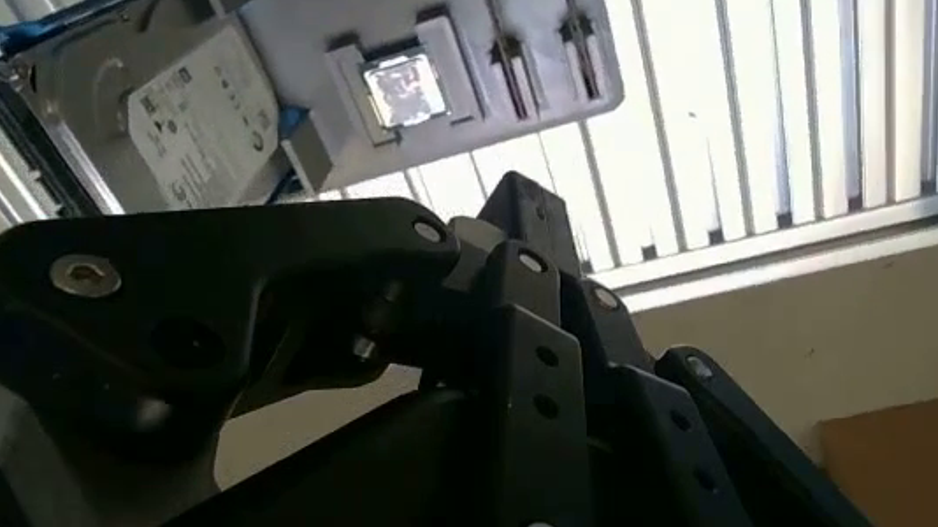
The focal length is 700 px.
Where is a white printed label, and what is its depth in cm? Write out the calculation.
Position in the image: (204, 120)
Endpoints: (175, 64), (245, 190)
Apparent size = √((245 - 175)² + (190 - 64)²) = 144 px
Actual size ≈ 5.8 cm
Depth = focal length · actual size / apparent size = 700 · 5.8 / 144 = 28.2 cm
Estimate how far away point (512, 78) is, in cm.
32.7
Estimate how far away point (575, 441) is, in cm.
7.8
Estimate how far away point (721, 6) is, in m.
0.34
